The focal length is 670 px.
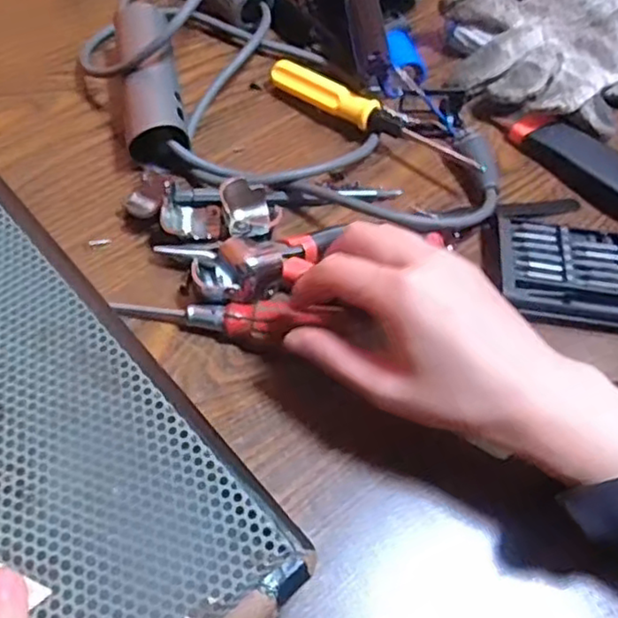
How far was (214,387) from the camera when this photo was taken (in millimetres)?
343

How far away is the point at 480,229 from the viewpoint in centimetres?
41.8

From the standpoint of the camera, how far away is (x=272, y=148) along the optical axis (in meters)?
0.440

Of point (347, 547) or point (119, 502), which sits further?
point (347, 547)

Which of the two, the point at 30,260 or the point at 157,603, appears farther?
the point at 30,260

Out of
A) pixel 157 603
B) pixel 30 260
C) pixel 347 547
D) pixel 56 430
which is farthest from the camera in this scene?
pixel 347 547

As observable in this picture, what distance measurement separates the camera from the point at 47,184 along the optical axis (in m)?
0.403

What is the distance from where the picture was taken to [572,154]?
0.445 meters

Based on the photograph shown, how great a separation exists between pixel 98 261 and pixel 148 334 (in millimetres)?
57

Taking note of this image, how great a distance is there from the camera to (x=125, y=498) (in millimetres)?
208

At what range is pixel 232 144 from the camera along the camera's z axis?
44.0cm

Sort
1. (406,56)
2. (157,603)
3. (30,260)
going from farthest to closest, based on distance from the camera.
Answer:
(406,56)
(30,260)
(157,603)

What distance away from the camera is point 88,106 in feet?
1.468

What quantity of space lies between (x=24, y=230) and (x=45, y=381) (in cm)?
7.1

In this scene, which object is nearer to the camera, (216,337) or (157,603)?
(157,603)

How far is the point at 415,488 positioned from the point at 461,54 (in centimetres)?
33.8

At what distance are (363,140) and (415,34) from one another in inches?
5.83

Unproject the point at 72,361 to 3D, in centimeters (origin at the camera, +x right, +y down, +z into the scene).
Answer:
(-8.4, 1.8, 23.3)

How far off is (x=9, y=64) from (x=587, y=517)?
1.483ft

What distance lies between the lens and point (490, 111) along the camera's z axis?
47.3cm

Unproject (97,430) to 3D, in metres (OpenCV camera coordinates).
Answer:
(-0.070, 0.040, 0.219)

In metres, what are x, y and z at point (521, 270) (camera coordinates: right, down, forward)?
(0.120, -0.022, 0.388)

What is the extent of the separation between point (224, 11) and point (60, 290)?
0.320 metres
